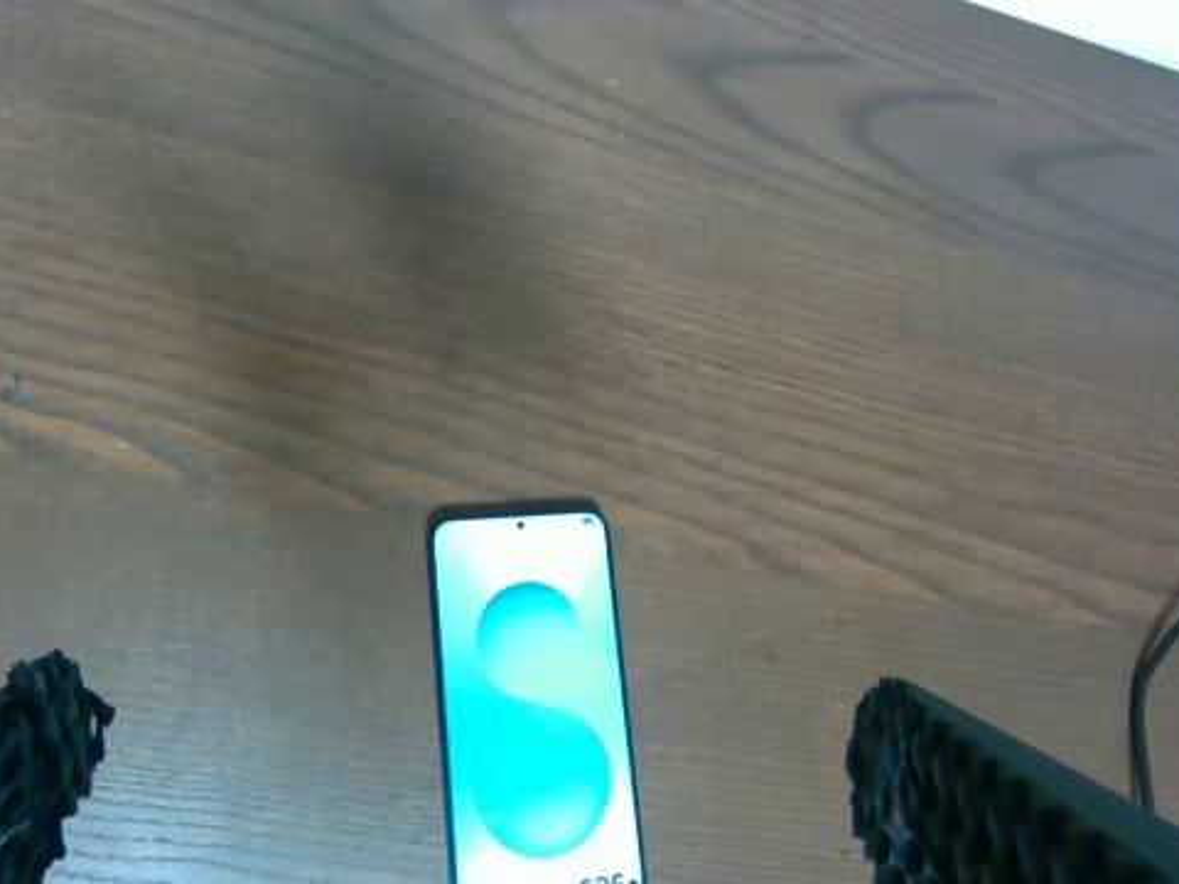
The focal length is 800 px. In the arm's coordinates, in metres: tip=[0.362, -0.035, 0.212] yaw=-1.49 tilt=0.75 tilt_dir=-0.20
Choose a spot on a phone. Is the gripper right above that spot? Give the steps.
Phone: pixel (529, 661)
Going straight down, the gripper lands at: (325, 672)
Gap right in the image ~ 0.079 m
Gap up in the image ~ 0.005 m
Image right, in the arm's axes = (cos(yaw), sin(yaw)) = (cos(-1.49), sin(-1.49)) = (0.081, -0.997)
Image up, in the arm's axes = (-sin(yaw), cos(yaw)) = (0.997, 0.081)
Move = gap right * image right + gap up * image up = 0.079 * (0.081, -0.997) + 0.005 * (0.997, 0.081) = (0.011, -0.078) m
Target = tip + move = (0.362, -0.035) + (0.011, -0.078) = (0.373, -0.113) m
Distance to move = sqrt(0.011**2 + (-0.078)**2) = 0.079 m
Lined up (within 0.02 m)? 0.079 >= 0.02, so no
